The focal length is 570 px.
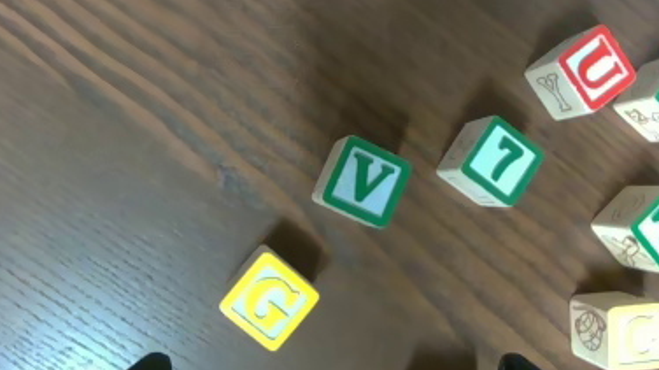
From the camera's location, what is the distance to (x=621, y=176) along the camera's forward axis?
0.947 ft

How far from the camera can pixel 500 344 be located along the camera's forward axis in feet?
0.909

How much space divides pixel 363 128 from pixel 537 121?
0.289ft

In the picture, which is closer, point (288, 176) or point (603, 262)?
point (288, 176)

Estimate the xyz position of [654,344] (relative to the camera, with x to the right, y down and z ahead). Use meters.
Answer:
(0.148, 0.073, 0.258)

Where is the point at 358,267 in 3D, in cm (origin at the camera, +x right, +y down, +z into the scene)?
(1.3, 3.8, 26.5)

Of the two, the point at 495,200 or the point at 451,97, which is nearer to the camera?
the point at 495,200

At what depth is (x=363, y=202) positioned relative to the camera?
0.235 m

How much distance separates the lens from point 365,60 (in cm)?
26.7

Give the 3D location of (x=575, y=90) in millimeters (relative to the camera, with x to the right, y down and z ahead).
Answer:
(110, -42, 254)

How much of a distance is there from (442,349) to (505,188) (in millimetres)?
84

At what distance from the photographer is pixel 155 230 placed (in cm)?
25.0

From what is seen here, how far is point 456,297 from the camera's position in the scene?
0.897 ft

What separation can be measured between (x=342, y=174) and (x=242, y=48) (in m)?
0.076

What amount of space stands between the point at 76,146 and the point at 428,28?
0.169 m

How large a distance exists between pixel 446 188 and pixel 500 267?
0.047 metres

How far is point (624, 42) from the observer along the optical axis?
290 millimetres

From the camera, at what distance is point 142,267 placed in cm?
24.9

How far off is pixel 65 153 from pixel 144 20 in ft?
0.221

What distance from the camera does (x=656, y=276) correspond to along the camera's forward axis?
11.49 inches

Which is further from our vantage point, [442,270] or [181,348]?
[442,270]
